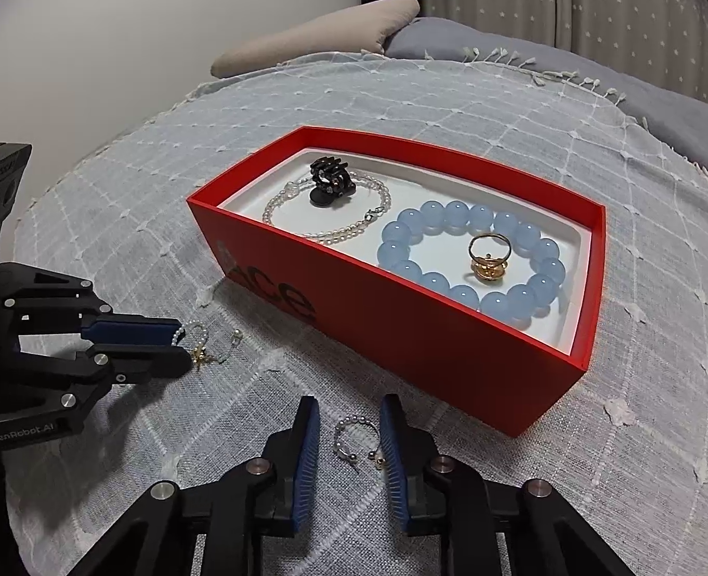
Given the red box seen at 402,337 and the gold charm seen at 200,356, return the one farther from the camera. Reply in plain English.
As for the red box seen at 402,337 and the gold charm seen at 200,356, the farther away is the gold charm.
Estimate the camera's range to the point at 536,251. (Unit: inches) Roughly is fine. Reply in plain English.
In camera coordinates, the point at 536,251 has a depth of 4 inches.
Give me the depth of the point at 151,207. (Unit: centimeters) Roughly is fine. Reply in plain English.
Looking through the camera, the point at 151,207 is about 27 centimeters away.
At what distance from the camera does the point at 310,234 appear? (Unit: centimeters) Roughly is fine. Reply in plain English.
Along the camera's viewing axis, the point at 310,234 is 14 centimeters out.
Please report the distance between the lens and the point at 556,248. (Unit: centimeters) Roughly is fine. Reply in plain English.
Relative to the camera, the point at 556,248 sits at a depth of 11 centimeters.
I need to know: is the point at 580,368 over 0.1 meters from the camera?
no
